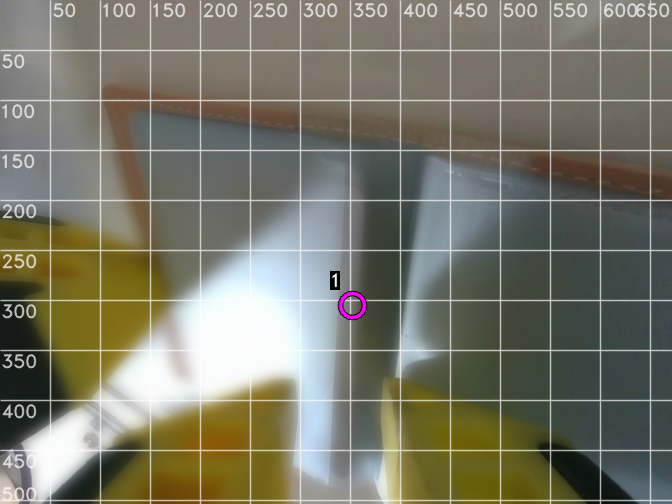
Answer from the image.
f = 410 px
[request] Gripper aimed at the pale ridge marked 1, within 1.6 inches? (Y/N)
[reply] Y
